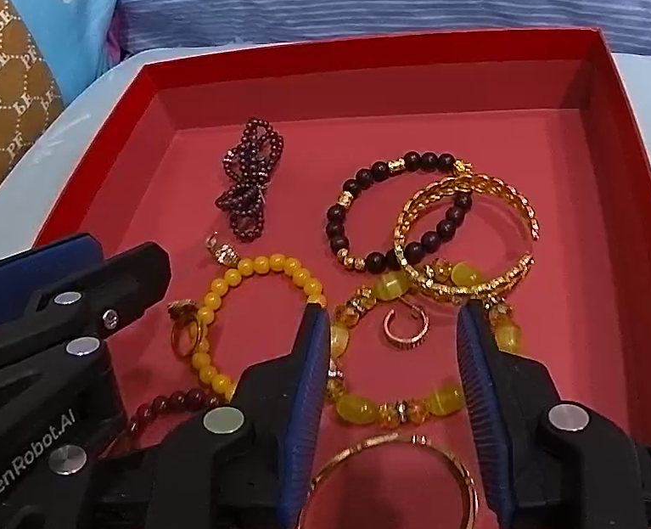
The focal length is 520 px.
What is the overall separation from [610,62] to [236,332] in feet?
0.619

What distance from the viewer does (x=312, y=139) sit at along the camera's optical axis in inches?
10.40

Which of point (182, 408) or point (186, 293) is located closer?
point (182, 408)

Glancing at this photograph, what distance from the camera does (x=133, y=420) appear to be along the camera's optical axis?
0.636 feet

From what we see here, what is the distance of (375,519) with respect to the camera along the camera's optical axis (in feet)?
0.517

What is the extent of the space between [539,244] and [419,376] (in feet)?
0.236

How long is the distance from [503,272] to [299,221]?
0.306 feet

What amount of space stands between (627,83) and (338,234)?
0.173 metres

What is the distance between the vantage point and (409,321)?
0.195 m

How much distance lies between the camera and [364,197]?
23.5 centimetres

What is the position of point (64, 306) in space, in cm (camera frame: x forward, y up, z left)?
(10.5, -1.1, 5.7)

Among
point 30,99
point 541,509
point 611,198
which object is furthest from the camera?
point 30,99

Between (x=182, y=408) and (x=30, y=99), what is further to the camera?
(x=30, y=99)

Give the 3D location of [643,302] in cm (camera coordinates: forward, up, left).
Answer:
(15.0, -1.5, -10.3)

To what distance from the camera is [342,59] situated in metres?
0.237

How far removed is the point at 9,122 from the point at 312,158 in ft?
0.799

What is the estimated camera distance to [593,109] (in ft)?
0.699

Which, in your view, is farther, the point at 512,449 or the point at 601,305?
the point at 601,305

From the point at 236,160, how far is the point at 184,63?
2.43 inches

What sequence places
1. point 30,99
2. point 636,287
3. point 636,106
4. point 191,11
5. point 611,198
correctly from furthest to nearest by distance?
point 191,11 > point 30,99 > point 636,106 > point 611,198 > point 636,287

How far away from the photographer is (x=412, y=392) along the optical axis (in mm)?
180

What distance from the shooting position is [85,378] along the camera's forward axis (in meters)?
0.084

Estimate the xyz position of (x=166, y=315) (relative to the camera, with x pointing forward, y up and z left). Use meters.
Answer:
(0.226, -0.024, 0.070)
